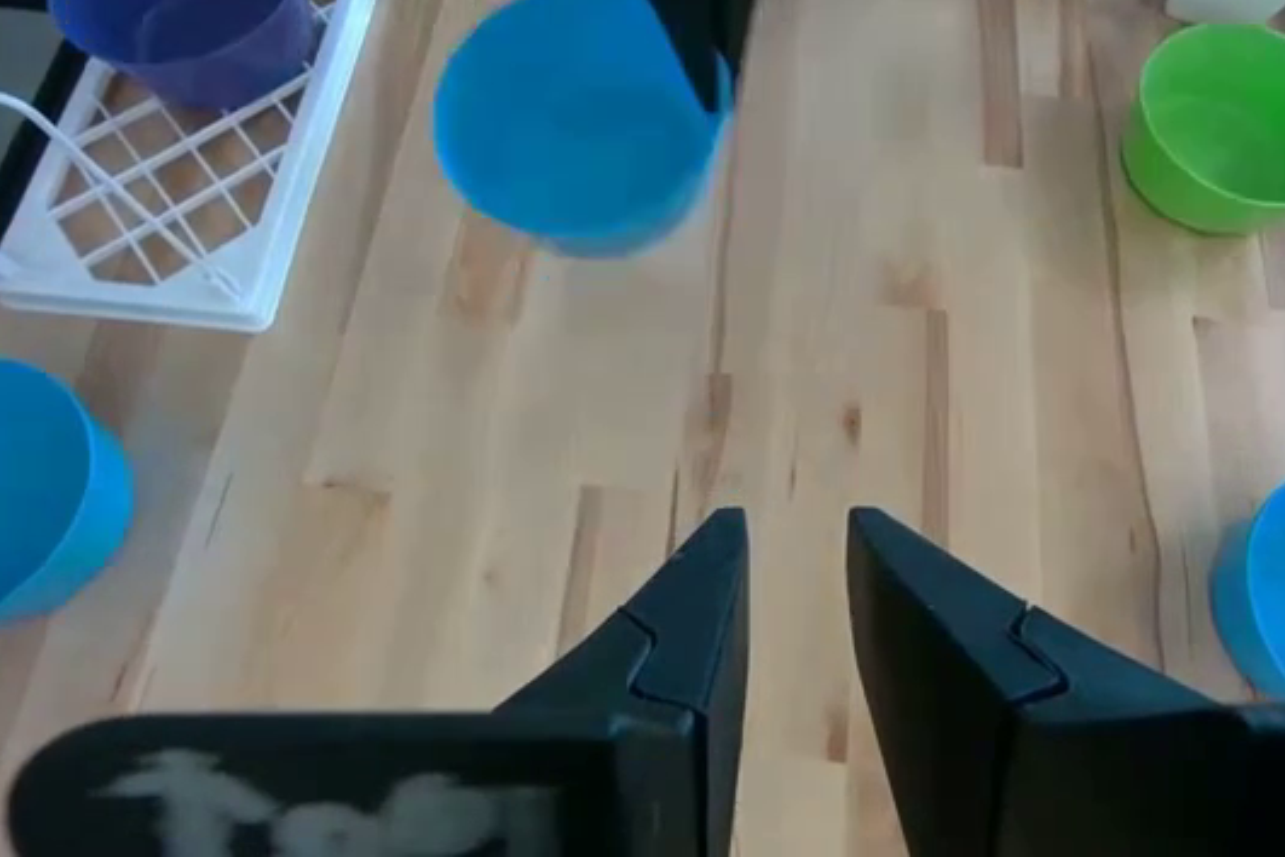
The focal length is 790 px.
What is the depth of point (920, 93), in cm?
46.1
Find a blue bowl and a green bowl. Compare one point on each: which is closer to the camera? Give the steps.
Blue bowl: pixel (52, 497), depth ≈ 35.6 cm
Green bowl: pixel (1245, 129), depth ≈ 45.3 cm
Comparison: 35.6 < 45.3
Answer: blue bowl
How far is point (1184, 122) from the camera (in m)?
0.456
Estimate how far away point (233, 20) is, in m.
0.442
